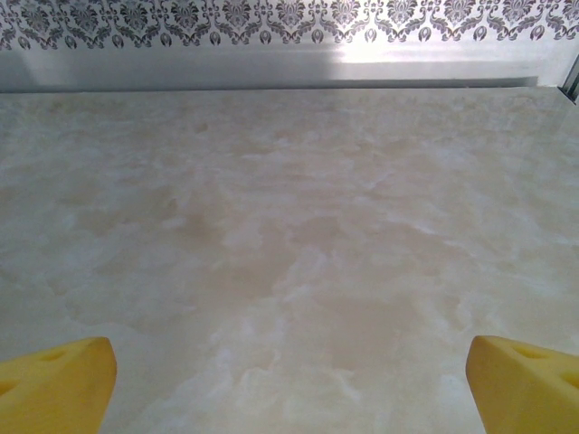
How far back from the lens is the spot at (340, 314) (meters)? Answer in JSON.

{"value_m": 0.199}

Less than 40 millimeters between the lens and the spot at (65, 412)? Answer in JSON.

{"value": false}

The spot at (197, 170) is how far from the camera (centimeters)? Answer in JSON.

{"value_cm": 30.1}

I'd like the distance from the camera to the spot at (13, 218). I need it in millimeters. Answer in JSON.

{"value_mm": 268}

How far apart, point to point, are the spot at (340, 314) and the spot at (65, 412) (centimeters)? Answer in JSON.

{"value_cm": 14.7}

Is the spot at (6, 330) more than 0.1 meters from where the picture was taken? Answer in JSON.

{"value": true}

